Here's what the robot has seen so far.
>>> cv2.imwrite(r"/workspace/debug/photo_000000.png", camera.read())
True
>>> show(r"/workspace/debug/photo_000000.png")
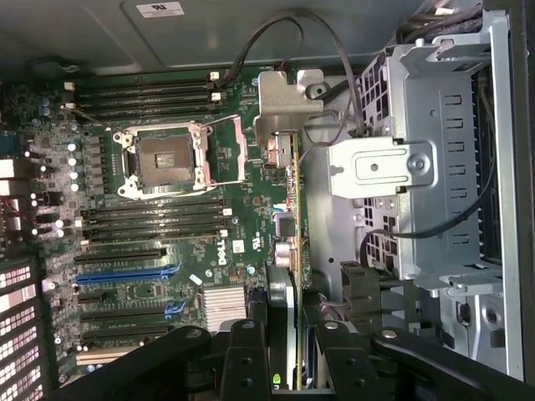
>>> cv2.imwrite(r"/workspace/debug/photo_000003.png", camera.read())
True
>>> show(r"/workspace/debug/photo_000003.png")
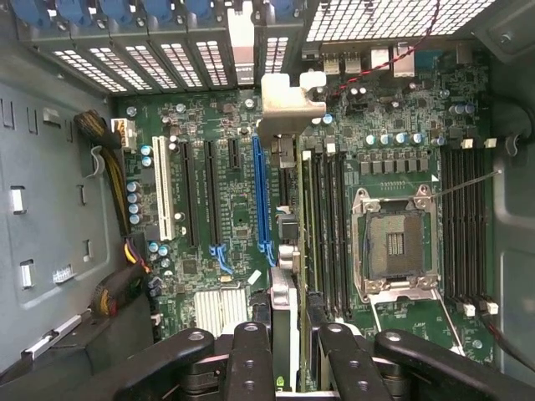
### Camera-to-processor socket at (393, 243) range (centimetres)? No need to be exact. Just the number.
29

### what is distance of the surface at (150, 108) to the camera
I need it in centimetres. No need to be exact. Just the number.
28

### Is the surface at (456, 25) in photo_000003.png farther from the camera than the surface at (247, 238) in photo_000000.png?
No

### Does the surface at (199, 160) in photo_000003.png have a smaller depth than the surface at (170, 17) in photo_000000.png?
No

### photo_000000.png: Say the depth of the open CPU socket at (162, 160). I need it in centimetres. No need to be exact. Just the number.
34

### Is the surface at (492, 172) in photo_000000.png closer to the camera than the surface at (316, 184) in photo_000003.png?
Yes

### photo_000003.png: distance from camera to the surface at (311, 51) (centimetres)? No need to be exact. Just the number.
25

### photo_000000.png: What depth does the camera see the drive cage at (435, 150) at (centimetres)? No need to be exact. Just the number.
27

